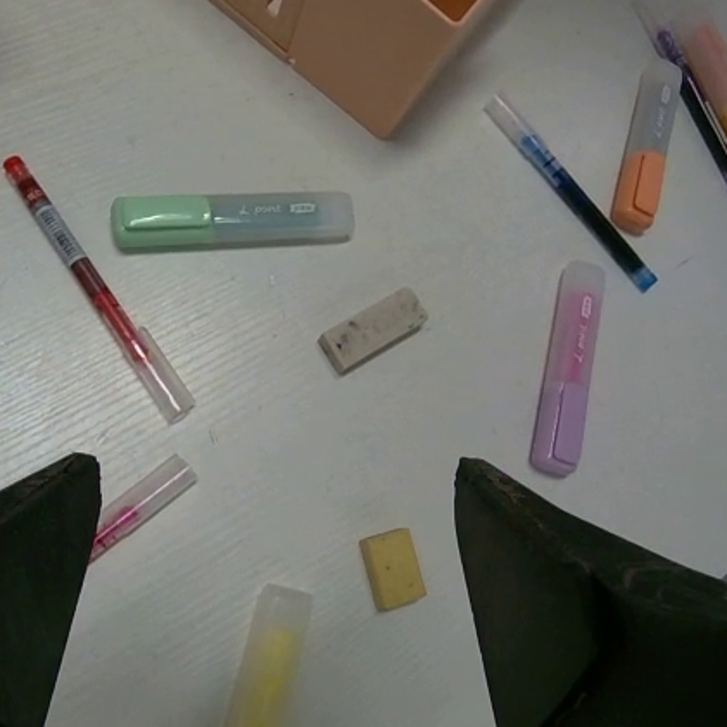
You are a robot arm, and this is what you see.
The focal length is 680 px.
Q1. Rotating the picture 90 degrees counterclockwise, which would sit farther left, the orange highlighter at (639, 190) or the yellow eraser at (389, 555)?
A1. the orange highlighter

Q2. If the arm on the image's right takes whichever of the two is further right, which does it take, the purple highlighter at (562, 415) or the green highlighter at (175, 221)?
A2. the purple highlighter

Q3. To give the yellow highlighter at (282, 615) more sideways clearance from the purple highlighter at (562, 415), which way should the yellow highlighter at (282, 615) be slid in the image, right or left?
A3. left

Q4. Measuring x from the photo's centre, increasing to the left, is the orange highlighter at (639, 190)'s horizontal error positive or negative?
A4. negative

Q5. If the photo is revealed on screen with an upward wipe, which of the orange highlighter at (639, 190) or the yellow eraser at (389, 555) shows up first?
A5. the yellow eraser

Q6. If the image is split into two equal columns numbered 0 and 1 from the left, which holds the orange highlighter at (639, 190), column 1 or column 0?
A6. column 1

